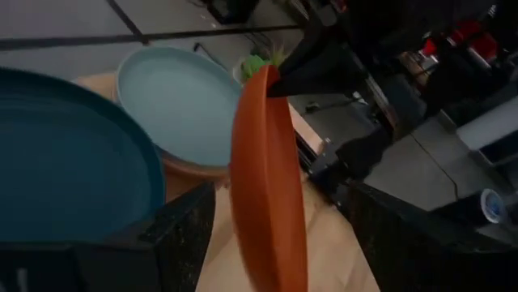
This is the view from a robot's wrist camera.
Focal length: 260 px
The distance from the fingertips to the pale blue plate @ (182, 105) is 24.5 cm.
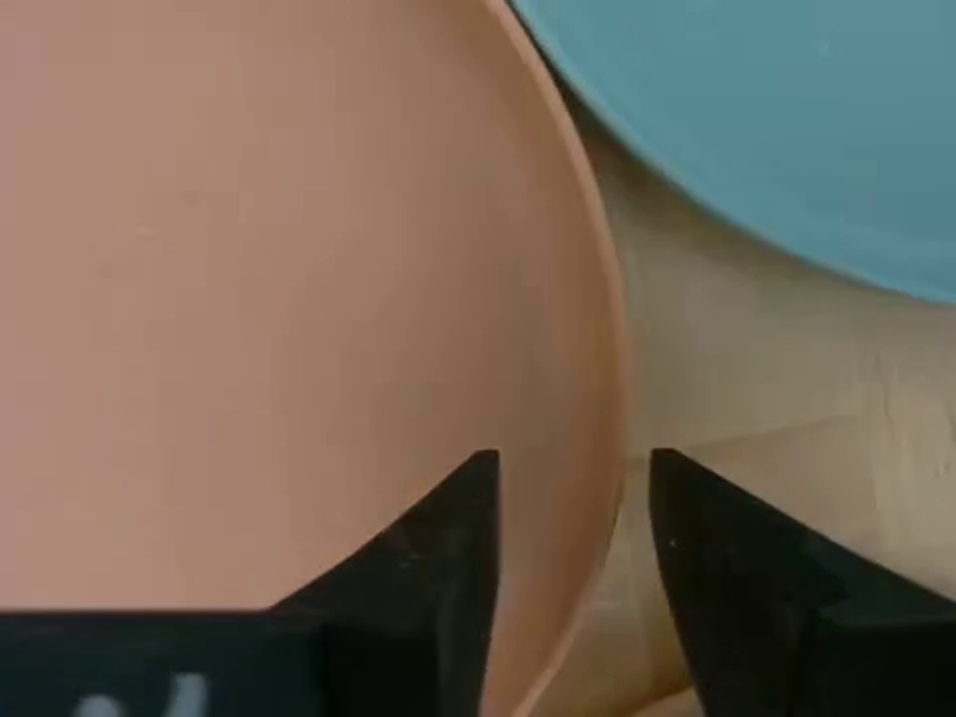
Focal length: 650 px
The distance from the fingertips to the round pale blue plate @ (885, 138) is 7.8 cm.
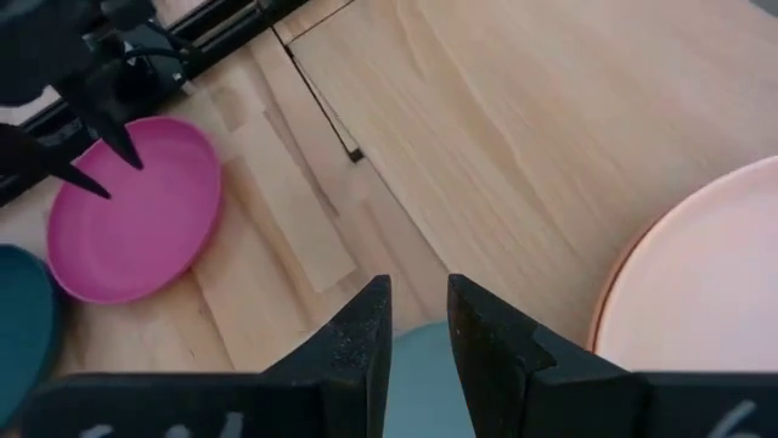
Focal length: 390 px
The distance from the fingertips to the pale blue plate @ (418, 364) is 22.1 cm.
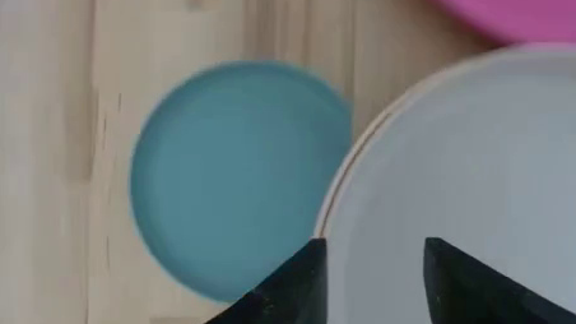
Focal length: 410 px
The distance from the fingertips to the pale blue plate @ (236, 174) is 24.5 cm.
